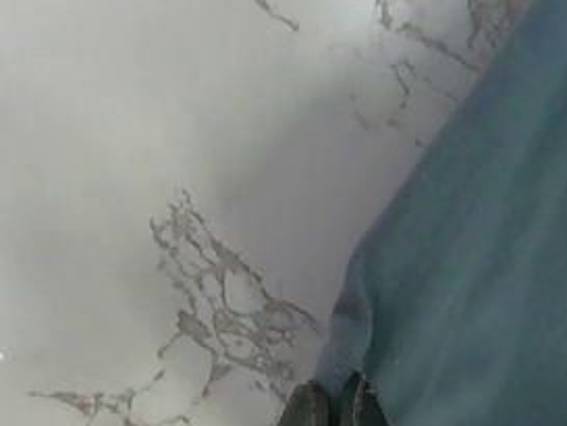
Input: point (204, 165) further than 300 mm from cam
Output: No
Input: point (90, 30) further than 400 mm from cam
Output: No
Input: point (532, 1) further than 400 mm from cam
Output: No
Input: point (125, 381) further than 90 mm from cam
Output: Yes
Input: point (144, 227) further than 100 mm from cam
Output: Yes
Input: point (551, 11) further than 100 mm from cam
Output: Yes
